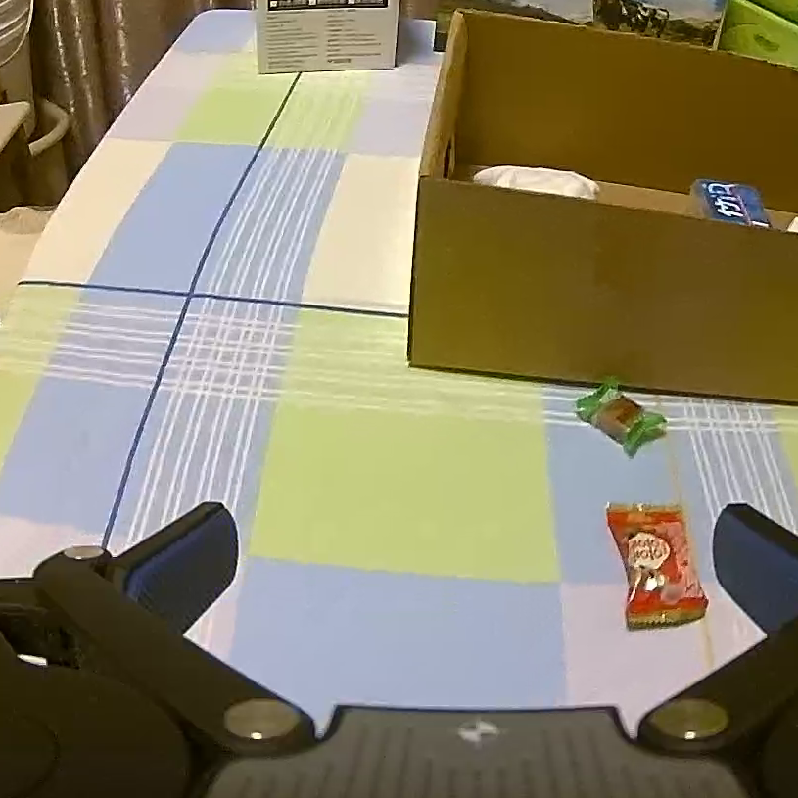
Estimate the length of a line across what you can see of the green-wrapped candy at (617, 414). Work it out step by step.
Physical span: about 4.7 cm
Opposite edges: (588, 393), (653, 441)
Span in pixels = sqrt((653 - 588)^2 + (441 - 393)^2) = 81 px
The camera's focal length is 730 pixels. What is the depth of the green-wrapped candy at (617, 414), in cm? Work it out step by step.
Depth = focal length * physical span / span in pixels = 730 * 4.7 / 81 = 42.4 cm
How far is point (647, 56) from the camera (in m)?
0.490
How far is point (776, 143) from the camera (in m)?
0.531
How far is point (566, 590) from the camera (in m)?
0.333
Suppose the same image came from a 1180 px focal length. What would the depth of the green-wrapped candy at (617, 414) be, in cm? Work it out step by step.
Depth = focal length * physical span / span in pixels = 1180 * 4.7 / 81 = 68.5 cm
